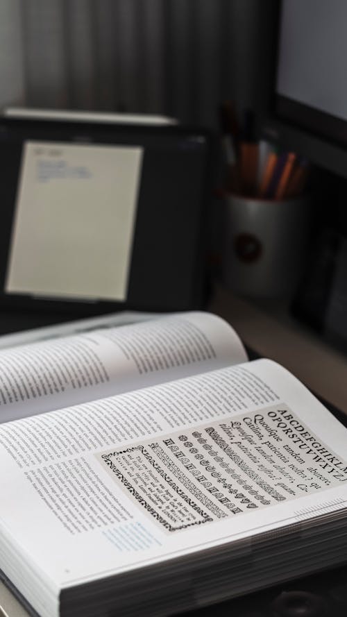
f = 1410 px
**Question:** So how far away from us is the spot at pixel (67,266) in this picture? Measure in meters.
**Answer:** Around 1.32 meters.

**Question:** How much distance lies between the spot at pixel (276,268) and the orange pencil seen at (285,176), point to point? Measure in meters.
**Answer:** Around 0.09 meters.

**Question:** Please tell me the depth of the spot at pixel (99,290) as seen from the camera. Measure in meters.
**Answer:** Around 1.31 meters.

